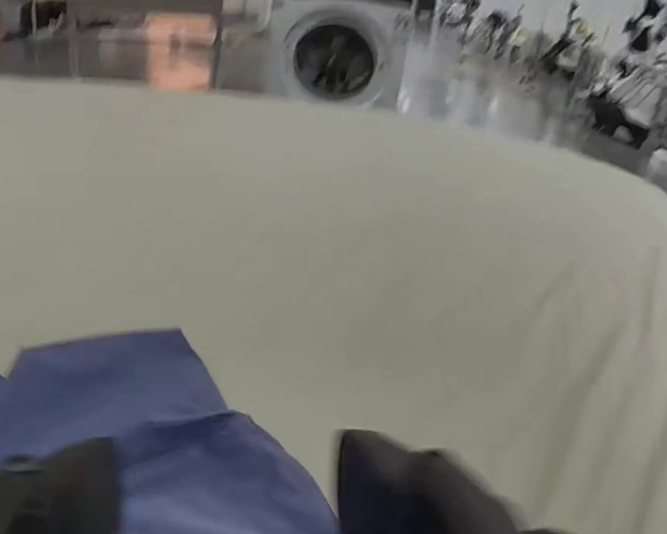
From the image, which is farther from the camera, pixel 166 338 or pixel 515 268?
pixel 515 268

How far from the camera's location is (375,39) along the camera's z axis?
1.663 m

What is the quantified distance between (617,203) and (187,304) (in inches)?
28.60

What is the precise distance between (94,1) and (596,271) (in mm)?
2032

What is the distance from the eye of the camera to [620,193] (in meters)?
0.728

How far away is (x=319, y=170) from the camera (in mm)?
545

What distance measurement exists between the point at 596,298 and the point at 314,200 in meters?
0.324

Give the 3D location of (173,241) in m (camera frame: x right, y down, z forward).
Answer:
(-0.141, -0.022, 0.372)

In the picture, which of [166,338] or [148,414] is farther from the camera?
[166,338]

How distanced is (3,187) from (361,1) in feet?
5.265

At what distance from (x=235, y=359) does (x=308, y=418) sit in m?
0.064

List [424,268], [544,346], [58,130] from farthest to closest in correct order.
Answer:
[58,130], [424,268], [544,346]

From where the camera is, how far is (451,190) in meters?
0.565

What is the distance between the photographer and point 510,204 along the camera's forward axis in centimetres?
56.7

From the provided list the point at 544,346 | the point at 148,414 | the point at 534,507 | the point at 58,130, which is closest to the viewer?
the point at 148,414

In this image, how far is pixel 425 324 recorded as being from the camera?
34.5cm

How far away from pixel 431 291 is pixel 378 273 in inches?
1.92

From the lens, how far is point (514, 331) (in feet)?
1.173

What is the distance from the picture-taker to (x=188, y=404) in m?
0.239

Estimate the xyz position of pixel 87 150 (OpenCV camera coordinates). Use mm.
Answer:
(-315, -153, 497)

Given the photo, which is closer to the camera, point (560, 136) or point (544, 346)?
point (544, 346)

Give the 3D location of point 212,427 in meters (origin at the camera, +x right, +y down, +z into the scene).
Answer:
(-0.060, 0.084, 0.213)

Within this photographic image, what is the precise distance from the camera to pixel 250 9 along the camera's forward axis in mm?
5655
